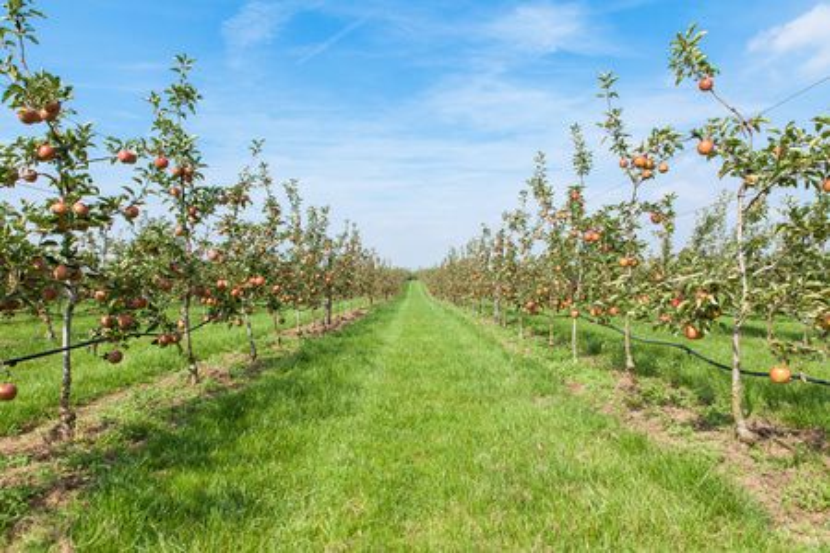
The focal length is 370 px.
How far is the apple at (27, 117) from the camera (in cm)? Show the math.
Endpoints: (17, 116), (40, 116)
Real size ≈ 20.5 cm
Size in the image = 40 - 17 = 23 px
Distance = focal length × real size / size in the image = 370 × 20.5 / 23 = 329.8 cm
